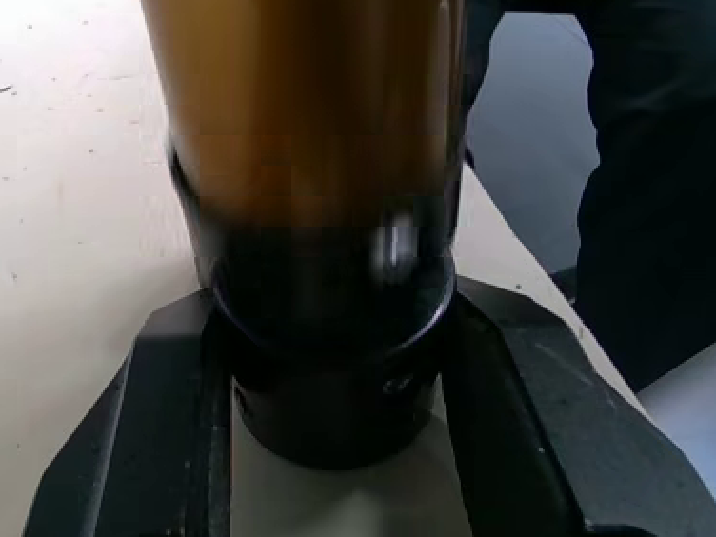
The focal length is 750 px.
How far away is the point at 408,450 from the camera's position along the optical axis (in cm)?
9.6

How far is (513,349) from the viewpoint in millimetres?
74

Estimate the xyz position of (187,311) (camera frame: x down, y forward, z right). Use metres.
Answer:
(0.005, 0.079, -0.018)

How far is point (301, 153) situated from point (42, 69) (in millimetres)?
106

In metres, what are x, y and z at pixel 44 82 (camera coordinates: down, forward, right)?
(-0.037, 0.141, -0.062)

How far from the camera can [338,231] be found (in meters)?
0.068

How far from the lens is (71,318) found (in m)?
0.106

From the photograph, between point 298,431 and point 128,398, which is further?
point 298,431

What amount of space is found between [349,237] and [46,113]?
0.092 meters

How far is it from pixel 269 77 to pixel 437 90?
0.015 meters

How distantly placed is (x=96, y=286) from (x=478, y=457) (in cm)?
6.3

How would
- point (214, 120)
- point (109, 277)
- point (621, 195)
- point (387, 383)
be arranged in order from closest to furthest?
1. point (214, 120)
2. point (387, 383)
3. point (109, 277)
4. point (621, 195)

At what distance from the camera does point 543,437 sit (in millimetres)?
66

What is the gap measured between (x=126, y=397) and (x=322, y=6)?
0.038 m

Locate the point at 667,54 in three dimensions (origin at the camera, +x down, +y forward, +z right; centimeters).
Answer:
(-14.5, 52.4, 20.7)

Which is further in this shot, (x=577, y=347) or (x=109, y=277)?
(x=109, y=277)

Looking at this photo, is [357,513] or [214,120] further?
[357,513]

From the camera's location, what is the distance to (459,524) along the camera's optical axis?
9.4 centimetres

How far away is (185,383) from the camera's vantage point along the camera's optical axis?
2.64 inches

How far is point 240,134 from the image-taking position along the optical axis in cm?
6.1

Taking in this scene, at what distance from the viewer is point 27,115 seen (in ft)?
0.442

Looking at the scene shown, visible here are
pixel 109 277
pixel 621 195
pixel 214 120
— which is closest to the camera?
pixel 214 120
